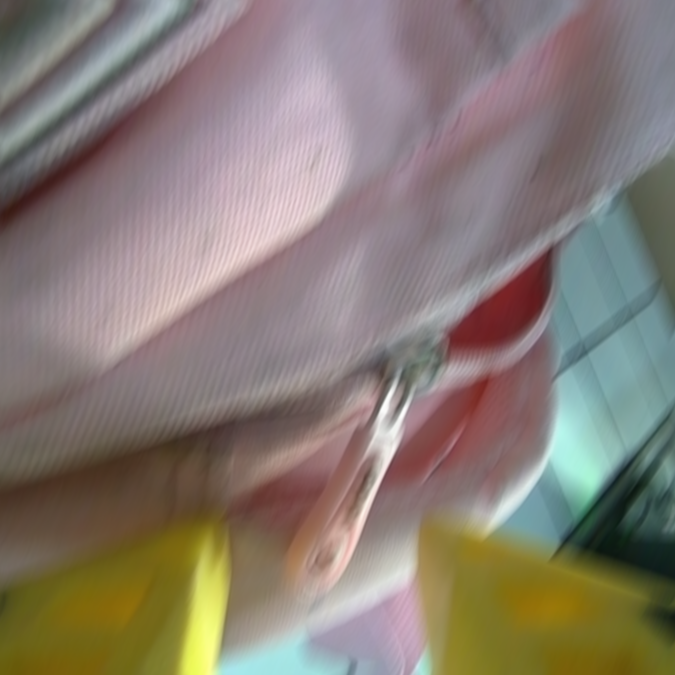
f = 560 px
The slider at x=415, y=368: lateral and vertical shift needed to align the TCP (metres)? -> Right: 0.016 m, up: 0.028 m.
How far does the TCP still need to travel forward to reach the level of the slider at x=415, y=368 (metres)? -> 0.010 m.
